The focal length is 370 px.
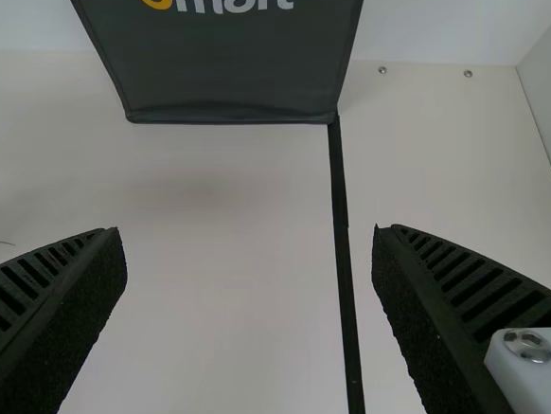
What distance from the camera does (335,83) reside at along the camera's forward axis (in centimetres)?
48.1

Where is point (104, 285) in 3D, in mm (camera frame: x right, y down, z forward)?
(-47, 22, 101)

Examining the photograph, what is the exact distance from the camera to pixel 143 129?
52.6 cm

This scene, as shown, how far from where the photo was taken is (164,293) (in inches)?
16.78

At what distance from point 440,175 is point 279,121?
0.778ft

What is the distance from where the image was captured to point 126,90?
482mm

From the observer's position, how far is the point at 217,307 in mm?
422

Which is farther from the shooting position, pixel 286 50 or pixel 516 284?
pixel 286 50

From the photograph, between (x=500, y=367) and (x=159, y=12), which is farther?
(x=159, y=12)

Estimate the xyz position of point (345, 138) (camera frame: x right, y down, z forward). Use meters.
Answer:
(0.099, -0.097, 0.534)

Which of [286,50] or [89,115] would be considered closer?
[286,50]

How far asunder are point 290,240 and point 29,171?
35.6 centimetres

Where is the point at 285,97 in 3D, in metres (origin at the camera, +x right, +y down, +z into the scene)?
(0.013, -0.145, 0.494)

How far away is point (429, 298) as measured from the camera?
0.265 feet

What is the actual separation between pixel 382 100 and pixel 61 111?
0.47 m

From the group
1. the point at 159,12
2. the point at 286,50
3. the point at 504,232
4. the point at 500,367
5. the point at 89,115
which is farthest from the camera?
the point at 89,115

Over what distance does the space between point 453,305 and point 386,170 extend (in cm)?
45.6

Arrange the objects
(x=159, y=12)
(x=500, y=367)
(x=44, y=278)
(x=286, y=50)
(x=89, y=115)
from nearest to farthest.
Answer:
1. (x=500, y=367)
2. (x=44, y=278)
3. (x=159, y=12)
4. (x=286, y=50)
5. (x=89, y=115)

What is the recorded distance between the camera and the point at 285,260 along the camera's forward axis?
451 mm

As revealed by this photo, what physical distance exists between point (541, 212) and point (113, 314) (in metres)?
0.56

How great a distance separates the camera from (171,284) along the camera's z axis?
43.1 centimetres

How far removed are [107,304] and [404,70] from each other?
610 mm

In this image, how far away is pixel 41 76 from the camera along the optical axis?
561mm
